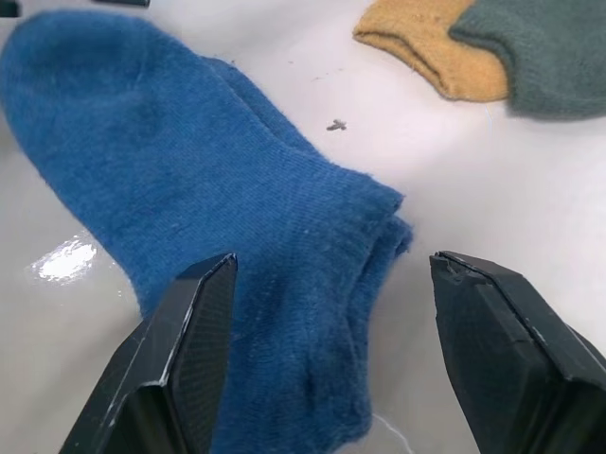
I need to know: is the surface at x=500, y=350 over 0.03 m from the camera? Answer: yes
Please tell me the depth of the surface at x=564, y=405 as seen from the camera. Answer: 5.7 cm, roughly.
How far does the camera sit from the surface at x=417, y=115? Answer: Around 16.9 cm.
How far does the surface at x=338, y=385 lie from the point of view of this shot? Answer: It's 9.7 cm away.
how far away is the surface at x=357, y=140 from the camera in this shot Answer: Its depth is about 16.2 cm.
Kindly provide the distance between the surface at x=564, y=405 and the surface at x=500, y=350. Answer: roughly 1.2 cm
